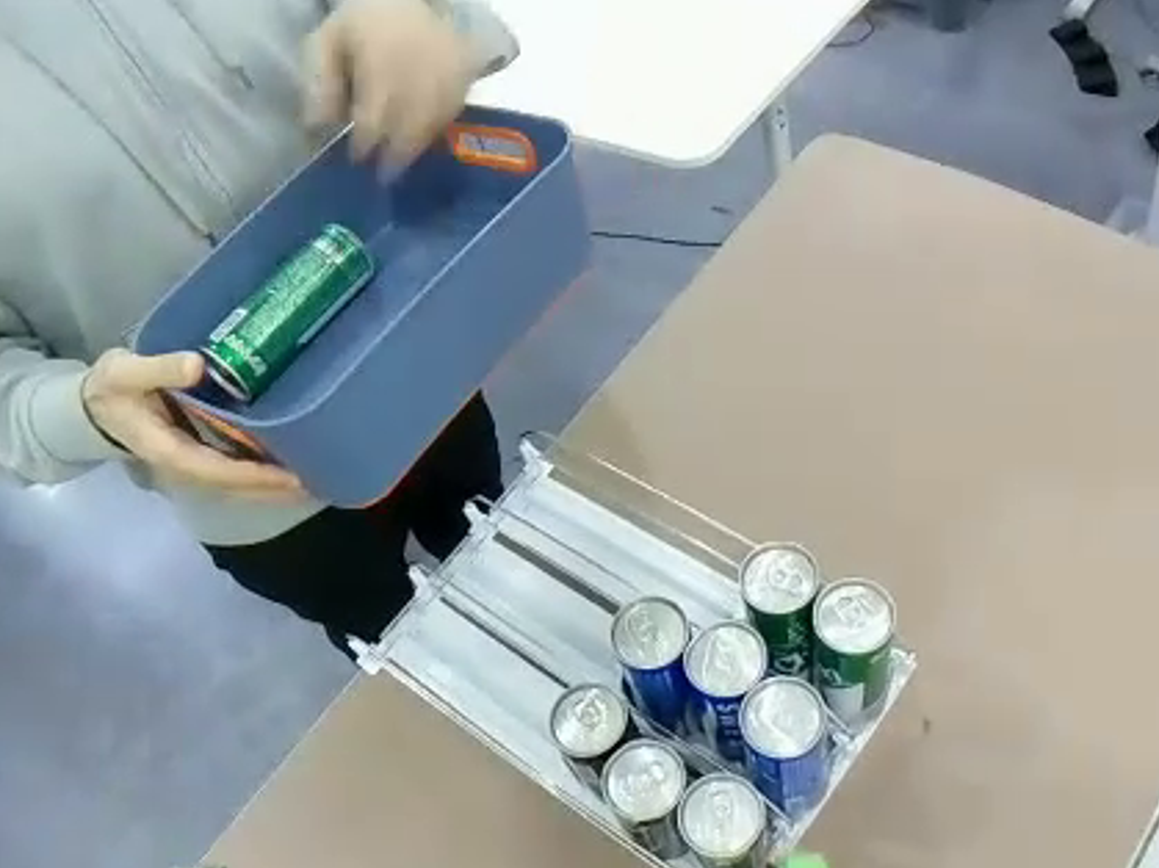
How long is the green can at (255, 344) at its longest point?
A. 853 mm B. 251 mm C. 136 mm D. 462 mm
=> C
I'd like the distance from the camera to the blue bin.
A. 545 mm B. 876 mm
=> A
